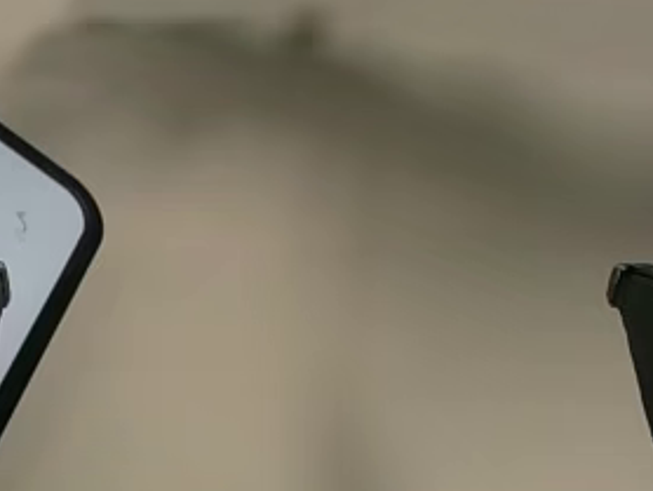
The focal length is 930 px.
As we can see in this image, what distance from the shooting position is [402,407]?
0.650 feet

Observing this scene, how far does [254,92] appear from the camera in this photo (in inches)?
11.68

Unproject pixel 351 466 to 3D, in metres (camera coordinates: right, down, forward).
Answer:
(0.005, 0.044, 0.186)

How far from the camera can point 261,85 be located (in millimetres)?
300

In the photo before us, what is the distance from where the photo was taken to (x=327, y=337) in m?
0.214

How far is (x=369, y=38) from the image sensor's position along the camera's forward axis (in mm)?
322

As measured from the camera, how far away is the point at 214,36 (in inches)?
12.83

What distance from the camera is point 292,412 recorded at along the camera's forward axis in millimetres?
196

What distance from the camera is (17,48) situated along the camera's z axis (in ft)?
1.066

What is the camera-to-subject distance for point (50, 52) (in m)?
0.321
